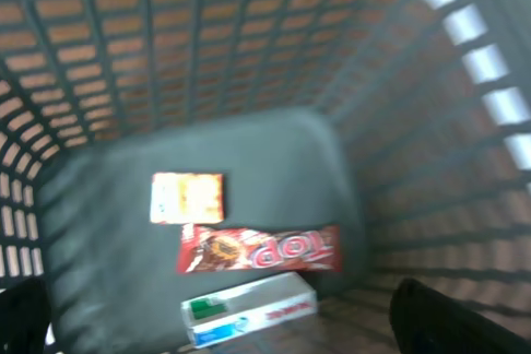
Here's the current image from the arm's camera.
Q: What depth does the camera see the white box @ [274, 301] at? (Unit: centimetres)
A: Approximately 34.3 centimetres
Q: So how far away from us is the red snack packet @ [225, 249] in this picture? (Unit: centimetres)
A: Approximately 38.1 centimetres
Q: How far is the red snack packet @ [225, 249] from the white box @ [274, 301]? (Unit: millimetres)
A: Approximately 73 millimetres
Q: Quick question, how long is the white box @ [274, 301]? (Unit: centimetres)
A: Approximately 12.6 centimetres
